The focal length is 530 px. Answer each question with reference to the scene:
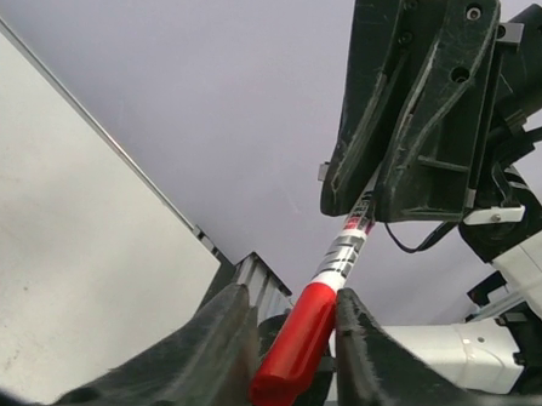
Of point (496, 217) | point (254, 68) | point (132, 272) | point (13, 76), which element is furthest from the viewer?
point (254, 68)

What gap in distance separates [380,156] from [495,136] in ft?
0.518

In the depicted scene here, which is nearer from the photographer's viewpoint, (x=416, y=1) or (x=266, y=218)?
(x=416, y=1)

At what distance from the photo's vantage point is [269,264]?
0.808 m

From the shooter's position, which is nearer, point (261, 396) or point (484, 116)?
point (261, 396)

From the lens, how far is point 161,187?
782 millimetres

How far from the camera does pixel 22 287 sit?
0.457 meters

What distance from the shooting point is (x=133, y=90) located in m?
0.736

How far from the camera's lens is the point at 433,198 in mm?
236

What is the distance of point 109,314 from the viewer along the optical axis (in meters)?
0.516

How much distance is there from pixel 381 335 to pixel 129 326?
46.3 cm

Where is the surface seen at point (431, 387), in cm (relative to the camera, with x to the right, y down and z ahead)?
(2.4, 2.7, 7.5)

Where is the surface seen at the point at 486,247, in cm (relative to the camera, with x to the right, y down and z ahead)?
(16.1, 3.3, 37.8)

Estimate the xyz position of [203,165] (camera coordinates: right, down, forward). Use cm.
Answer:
(-9.5, -5.2, 76.1)

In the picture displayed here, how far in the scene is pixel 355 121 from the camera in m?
0.208

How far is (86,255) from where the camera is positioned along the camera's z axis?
0.541 meters

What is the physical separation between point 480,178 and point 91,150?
1.576 feet

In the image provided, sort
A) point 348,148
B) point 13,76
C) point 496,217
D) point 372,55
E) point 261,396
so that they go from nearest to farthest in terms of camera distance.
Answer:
point 261,396 < point 348,148 < point 372,55 < point 496,217 < point 13,76

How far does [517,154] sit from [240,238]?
0.514 metres

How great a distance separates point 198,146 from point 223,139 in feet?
0.125

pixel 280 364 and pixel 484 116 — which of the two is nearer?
pixel 280 364

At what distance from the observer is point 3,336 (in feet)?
1.361

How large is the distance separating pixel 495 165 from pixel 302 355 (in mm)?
256
